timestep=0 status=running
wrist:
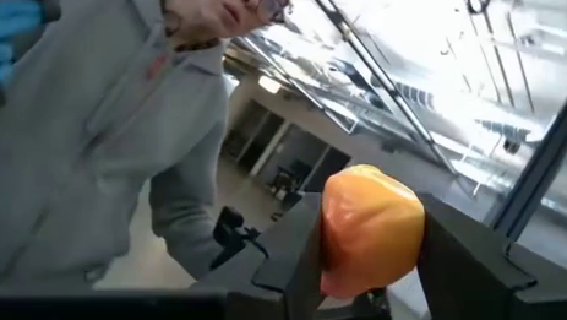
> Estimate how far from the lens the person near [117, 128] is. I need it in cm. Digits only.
51.5
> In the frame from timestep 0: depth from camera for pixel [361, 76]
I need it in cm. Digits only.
429.5
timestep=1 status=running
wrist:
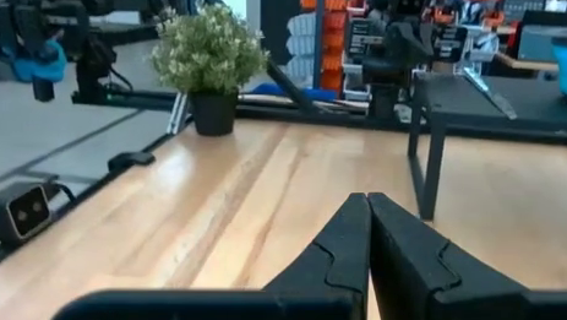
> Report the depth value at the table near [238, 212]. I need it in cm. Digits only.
47.8
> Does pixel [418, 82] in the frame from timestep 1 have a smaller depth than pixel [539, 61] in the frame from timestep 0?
yes
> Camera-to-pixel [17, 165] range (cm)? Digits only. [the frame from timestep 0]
47.2
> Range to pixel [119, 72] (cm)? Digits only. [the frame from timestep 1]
85.7
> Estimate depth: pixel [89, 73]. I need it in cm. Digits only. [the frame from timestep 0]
48.4
